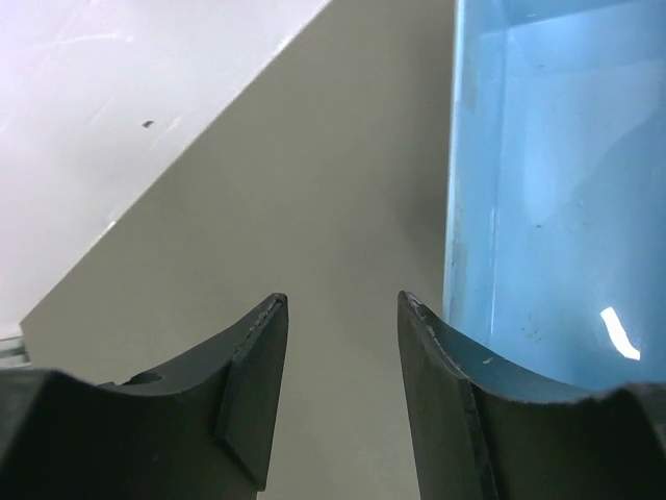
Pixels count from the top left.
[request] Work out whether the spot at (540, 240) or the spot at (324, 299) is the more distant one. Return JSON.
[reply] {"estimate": "spot at (324, 299)"}
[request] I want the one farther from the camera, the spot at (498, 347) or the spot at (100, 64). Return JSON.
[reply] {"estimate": "spot at (100, 64)"}
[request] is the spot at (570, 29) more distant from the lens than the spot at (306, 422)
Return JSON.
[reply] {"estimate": false}
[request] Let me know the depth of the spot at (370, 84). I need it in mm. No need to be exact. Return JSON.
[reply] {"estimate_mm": 216}
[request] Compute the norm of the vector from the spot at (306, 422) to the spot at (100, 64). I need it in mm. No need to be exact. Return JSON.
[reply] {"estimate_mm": 223}
